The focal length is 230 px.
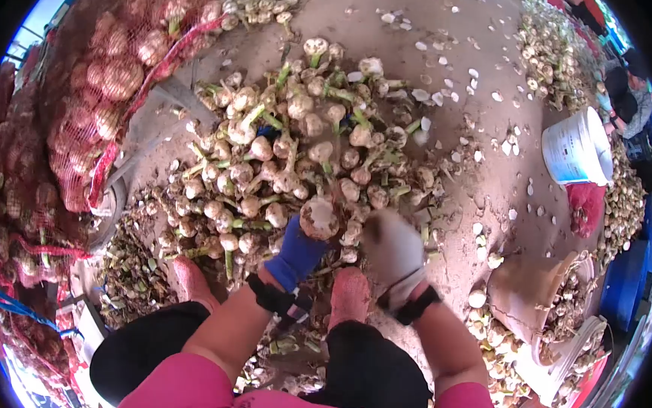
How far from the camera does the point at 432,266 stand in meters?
0.546

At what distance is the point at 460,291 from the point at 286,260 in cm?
50.8

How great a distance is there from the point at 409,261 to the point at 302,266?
0.528ft

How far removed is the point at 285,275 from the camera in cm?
32.2

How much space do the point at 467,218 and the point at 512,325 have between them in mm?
320

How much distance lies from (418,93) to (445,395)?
2.194ft

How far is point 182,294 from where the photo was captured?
22.27 inches

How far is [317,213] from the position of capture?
0.325 m

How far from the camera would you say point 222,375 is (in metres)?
0.202

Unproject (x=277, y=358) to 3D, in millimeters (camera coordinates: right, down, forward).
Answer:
(-135, 432, 531)

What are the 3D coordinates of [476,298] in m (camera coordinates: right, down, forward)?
(0.420, 0.254, 0.499)

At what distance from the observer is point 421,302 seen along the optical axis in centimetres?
29.3

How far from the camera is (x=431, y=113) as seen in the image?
1.834 ft

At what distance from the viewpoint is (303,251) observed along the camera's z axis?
0.338m

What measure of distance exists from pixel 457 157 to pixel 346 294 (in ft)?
1.524

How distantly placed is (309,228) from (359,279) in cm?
26.5

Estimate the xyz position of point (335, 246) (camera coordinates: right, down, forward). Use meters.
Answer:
(0.023, 0.105, 0.569)

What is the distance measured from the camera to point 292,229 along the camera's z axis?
1.155 feet
